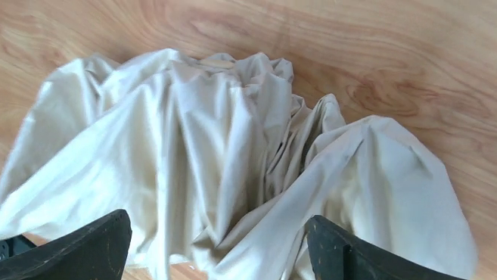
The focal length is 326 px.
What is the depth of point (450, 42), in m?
0.184
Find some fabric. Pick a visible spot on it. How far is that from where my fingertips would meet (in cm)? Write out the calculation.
Where the fingertips would meet: at (217, 218), depth ≈ 14.9 cm
Fabric: at (215, 150), depth ≈ 16.7 cm
Forward = object depth - fingertip depth = 16.7 - 14.9 = 1.8 cm
Right of the fingertips ≈ -0.2 cm
Down from the fingertips ≈ -3.2 cm
Total distance = √(forward² + right² + down²) = √(1.8² + (-0.2)² + (-3.2)²) = 3.7 cm
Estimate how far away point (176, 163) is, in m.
0.176
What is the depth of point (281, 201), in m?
0.163
